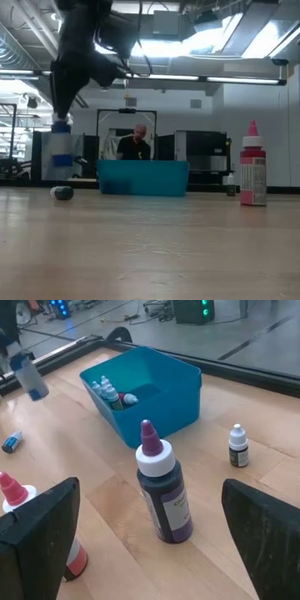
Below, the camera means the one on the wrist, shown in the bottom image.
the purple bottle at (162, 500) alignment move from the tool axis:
Right 1.4 cm, down 5.1 cm
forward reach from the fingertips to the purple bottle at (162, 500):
8.0 cm
